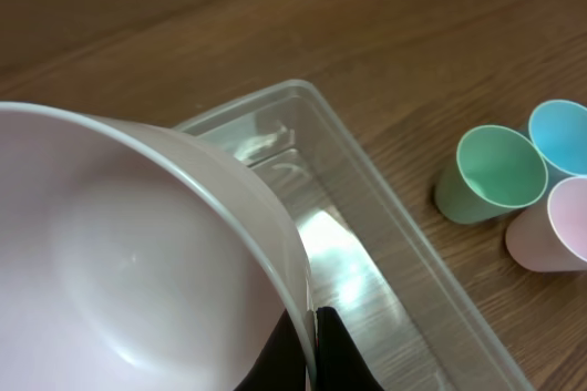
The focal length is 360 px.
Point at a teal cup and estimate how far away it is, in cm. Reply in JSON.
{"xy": [493, 181], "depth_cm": 36.1}
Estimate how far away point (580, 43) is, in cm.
47.0
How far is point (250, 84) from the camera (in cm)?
41.4
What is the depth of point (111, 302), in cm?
14.4
